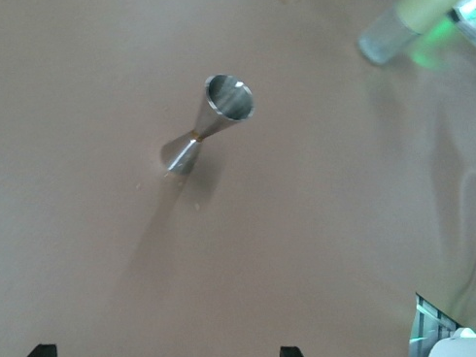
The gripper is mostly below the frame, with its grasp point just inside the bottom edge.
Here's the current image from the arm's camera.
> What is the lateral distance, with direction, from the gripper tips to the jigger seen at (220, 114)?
Right by 32 millimeters
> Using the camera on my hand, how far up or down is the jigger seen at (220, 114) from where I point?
Up by 129 millimeters
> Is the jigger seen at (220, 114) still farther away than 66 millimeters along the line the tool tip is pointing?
Yes
